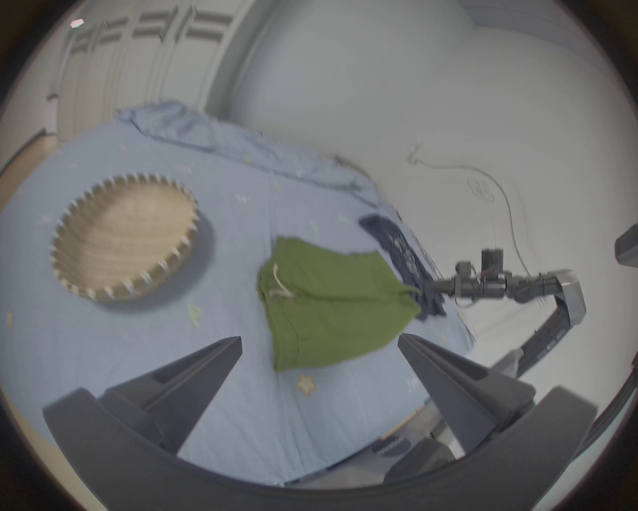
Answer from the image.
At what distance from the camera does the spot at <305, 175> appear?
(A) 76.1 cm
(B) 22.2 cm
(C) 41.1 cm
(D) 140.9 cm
(A)
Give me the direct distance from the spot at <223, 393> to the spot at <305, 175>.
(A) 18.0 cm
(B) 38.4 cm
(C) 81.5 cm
(C)
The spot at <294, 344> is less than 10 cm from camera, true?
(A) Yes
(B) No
(B)
